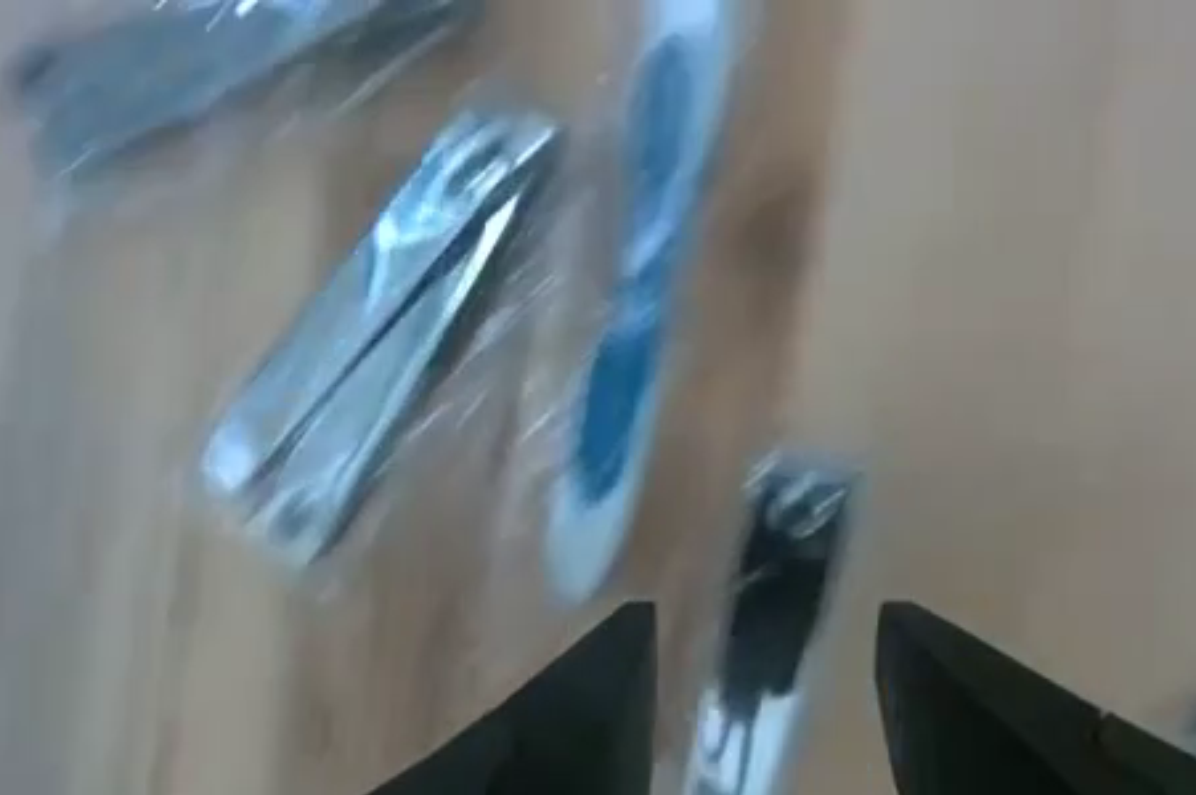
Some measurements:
Looking at the nail clipper near x=369, y=316, how wide is it? (in inches) Tell me briefly.
Answer: Around 1.0 inches, I'd say.
Depth to the nail clipper near x=369, y=316, please. (in inches) Tell me briefly.
Answer: Somewhere near 5.5 inches.
What is the maximum extent of the nail clipper near x=369, y=316? (in inches) Tell me briefly.
Answer: 3.2 inches or so.
Please tell me the depth of the blue-striped stick near x=632, y=335 as seen from the camera. (in inches) Tell me briefly.
Answer: Roughly 5.5 inches from the viewpoint.
